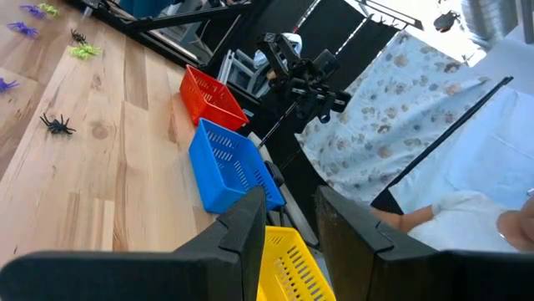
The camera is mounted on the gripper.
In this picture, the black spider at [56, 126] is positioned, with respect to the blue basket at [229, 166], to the left.
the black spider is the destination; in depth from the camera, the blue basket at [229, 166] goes closer
